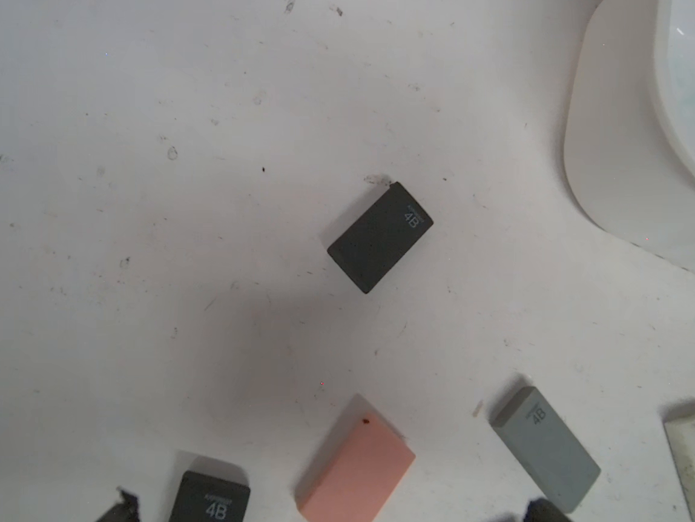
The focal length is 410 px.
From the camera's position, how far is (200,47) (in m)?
0.19

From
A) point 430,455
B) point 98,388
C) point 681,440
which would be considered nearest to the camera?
point 98,388

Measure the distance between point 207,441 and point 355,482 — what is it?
0.193ft

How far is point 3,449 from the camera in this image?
13.4 centimetres

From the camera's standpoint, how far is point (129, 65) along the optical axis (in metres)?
0.18

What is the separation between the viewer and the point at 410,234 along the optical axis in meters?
0.18

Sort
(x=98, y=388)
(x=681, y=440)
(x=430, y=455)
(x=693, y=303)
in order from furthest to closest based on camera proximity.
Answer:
(x=693, y=303) > (x=681, y=440) > (x=430, y=455) > (x=98, y=388)

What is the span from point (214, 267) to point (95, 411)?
0.07 metres

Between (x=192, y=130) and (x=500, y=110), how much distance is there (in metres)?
0.16

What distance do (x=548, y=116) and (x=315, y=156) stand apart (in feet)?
0.43

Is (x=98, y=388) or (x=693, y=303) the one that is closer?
(x=98, y=388)

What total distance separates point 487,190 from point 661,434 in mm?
138

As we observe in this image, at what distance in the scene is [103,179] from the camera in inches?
6.53

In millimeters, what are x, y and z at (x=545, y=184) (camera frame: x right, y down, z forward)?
(102, -36, 219)

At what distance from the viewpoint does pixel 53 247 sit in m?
0.15

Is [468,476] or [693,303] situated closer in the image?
[468,476]

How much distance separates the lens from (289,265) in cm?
17.6

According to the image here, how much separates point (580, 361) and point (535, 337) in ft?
0.08

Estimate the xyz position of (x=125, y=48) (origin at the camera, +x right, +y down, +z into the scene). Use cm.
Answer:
(-9.9, -8.8, 18.2)

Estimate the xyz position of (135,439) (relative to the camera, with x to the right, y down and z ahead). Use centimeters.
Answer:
(-8.0, 6.3, 14.6)

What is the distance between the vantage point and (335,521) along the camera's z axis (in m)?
0.15

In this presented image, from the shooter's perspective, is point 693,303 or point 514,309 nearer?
point 514,309

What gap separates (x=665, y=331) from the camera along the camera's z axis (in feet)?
0.71
